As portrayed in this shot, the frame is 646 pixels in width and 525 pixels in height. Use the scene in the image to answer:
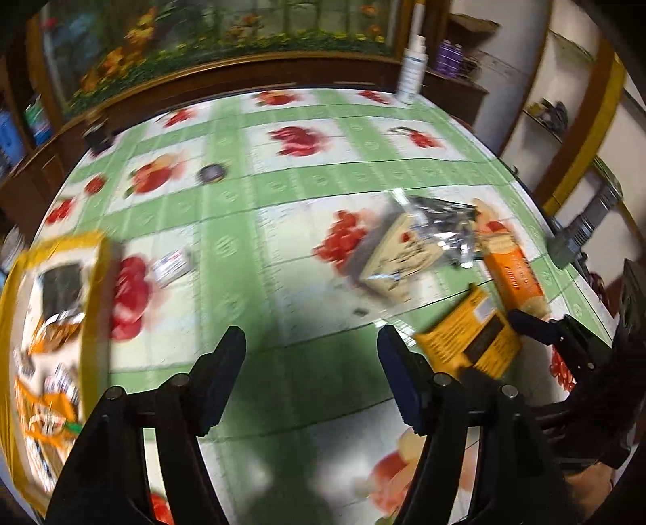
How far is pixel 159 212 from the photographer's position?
23.4cm

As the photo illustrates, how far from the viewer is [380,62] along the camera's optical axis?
911 millimetres

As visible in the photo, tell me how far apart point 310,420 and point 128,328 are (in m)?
0.163

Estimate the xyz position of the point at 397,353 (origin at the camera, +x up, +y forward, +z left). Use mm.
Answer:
(-35, 89, -34)

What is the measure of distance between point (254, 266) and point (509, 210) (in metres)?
0.349

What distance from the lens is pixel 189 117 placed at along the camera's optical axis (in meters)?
0.368

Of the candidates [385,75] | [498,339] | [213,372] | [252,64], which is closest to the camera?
[213,372]

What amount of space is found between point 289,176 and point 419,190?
0.154 meters

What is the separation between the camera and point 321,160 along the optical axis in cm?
28.7

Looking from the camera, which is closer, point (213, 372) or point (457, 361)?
point (213, 372)

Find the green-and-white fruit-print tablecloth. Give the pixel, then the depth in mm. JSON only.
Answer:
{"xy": [283, 190], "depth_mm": 253}

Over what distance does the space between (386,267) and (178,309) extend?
0.161 metres

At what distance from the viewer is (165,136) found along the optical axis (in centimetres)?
33.5

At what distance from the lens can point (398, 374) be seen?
0.280ft

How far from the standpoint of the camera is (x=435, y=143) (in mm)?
345

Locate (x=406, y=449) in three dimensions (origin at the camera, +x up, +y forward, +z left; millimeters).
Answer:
(-127, 128, -66)

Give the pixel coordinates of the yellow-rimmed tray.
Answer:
[95, 283]

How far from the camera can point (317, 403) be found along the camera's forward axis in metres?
0.147

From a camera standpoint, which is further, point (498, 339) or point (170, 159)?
point (170, 159)
